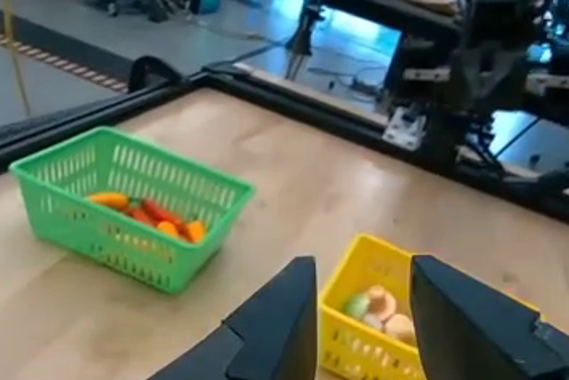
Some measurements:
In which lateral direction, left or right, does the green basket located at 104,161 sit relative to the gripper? Easy: left.
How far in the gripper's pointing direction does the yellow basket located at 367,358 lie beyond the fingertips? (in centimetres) Approx. 18.1 cm.
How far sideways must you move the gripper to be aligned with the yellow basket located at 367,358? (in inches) About 0.9 in to the right, I think.
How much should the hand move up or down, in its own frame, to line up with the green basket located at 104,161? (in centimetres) It's 7.0 cm down.
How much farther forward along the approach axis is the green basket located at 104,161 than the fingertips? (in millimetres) Still 341 mm.
